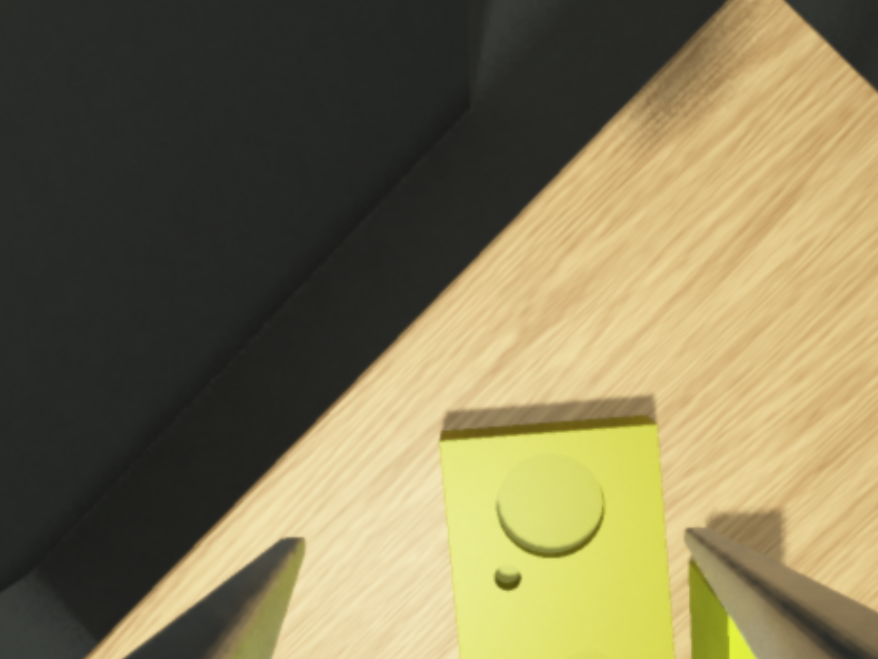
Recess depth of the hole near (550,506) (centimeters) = 0.6 centimeters
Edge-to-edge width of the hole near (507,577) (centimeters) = 1.4 centimeters
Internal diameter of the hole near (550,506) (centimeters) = 5.5 centimeters
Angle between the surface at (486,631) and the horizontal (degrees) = 0°
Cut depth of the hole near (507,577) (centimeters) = 0.9 centimeters
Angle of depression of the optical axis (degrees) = 84°
